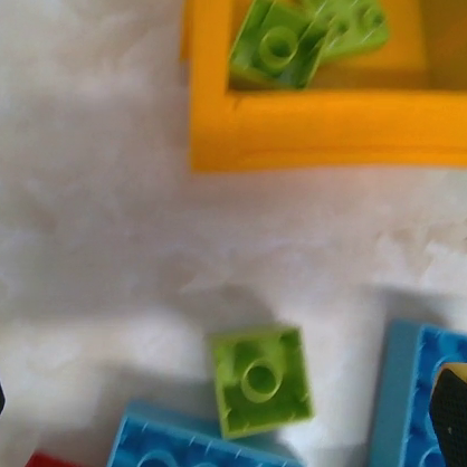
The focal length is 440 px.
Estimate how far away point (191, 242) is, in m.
0.173
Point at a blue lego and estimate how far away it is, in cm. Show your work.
Pixel: (164, 448)
Edges: (114, 444), (277, 444)
Apparent span = 277 − 114 = 163 px
Real span ≈ 5.9 cm
Depth = focal length × real span / apparent span = 440 × 5.9 / 163 = 15.9 cm
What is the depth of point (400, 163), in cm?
15.5
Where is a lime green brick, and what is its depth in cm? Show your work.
Pixel: (260, 374)
Edges: (252, 330), (269, 430)
Apparent span = √((269 − 252)² + (430 − 330)²) = 101 px
Real span ≈ 3.3 cm
Depth = focal length × real span / apparent span = 440 × 3.3 / 101 = 14.4 cm
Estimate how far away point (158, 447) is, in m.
0.145
